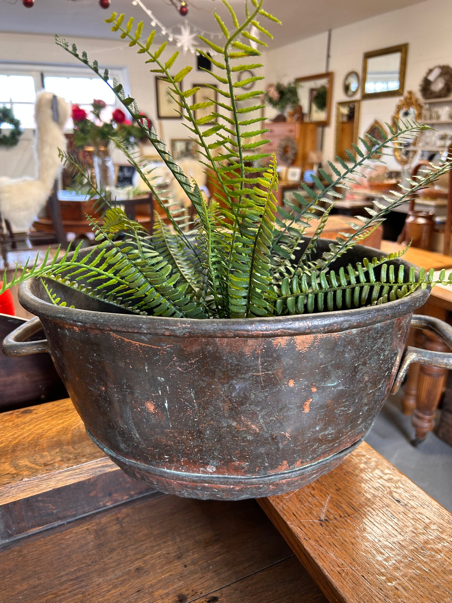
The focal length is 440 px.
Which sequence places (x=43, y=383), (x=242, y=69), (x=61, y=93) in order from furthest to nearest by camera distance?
(x=61, y=93) > (x=43, y=383) > (x=242, y=69)

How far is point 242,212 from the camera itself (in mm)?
350

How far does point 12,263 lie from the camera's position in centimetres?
363

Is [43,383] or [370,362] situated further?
[43,383]

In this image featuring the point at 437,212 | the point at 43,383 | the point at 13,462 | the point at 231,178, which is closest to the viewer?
the point at 231,178

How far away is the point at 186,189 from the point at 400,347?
25 cm

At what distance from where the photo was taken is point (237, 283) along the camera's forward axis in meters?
0.38

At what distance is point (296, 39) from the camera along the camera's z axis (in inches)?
235

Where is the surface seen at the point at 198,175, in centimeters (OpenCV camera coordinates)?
(-27, -123, 434)

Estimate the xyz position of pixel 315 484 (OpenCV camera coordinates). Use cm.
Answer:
(13, 26, 63)

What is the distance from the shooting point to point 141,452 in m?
0.42

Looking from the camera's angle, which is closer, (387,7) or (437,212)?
(437,212)

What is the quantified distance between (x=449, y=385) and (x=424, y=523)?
3.50 ft

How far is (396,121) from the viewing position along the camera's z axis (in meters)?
0.45

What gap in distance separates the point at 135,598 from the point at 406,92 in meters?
5.16

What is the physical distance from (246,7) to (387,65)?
17.6ft

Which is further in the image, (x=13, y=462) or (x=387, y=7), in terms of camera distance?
(x=387, y=7)

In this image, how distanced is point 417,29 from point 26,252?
439cm

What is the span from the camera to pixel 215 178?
366mm

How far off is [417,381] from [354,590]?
136cm

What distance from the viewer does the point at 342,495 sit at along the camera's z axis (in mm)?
606

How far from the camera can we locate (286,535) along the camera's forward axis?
0.57 m

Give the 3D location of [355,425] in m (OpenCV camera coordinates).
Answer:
(0.12, 0.12, 0.43)
